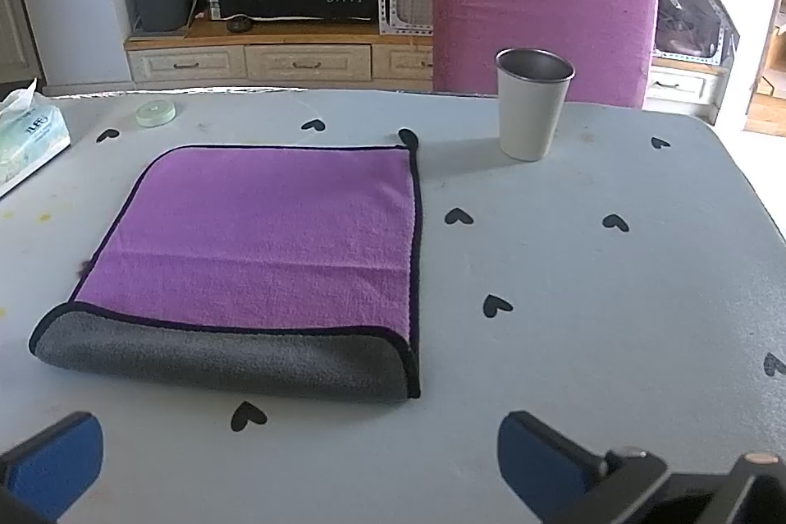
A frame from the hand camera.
Someone wants to drag the cup at column 531, row 75 to the grey underside at column 276, row 364. Do they drag it right or left in the picture? Answer: left
Would the robot find the grey underside at column 276, row 364 too wide for its fingers, which open to 10 centimeters? Write 1 for yes and 0 for no. Answer: 0
To get to the cup at column 531, row 75, what vertical direction in the photo does the grey underside at column 276, row 364 need to move in? Answer: up
